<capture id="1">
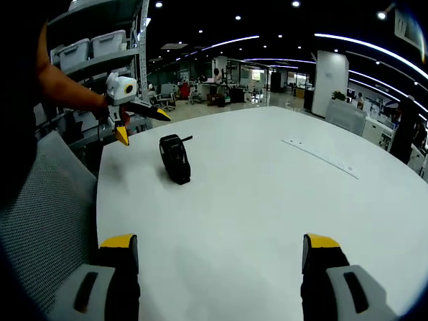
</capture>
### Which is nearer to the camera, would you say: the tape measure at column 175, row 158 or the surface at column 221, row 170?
Should be the tape measure at column 175, row 158.

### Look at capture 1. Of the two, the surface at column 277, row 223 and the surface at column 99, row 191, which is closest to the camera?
The surface at column 277, row 223 is nearer the lens.

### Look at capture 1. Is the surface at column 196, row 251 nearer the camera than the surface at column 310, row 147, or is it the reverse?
The surface at column 196, row 251 is closer to the camera.

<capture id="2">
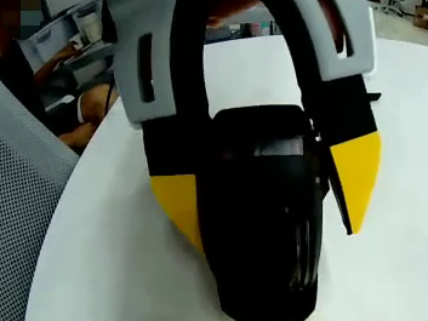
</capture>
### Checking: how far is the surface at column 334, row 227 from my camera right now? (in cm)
The camera is 13.8 cm from the surface at column 334, row 227.

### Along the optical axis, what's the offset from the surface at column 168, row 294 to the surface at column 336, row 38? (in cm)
-5.7 cm.

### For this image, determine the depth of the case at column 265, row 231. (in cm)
Maybe 7.9 cm.

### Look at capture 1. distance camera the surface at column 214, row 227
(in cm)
I'd say 21.4 cm.

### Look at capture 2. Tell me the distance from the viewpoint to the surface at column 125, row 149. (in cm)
I'd say 24.9 cm.

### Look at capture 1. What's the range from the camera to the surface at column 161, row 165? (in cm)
37.3 cm, roughly.

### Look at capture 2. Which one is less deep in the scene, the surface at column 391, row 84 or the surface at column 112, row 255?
Closer: the surface at column 112, row 255

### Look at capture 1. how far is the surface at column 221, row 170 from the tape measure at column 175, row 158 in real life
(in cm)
Approximately 11.1 cm.

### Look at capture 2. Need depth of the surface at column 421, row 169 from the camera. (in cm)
15.1 cm from the camera.

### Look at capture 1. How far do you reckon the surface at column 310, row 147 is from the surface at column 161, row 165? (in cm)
Somewhere around 47.2 cm.

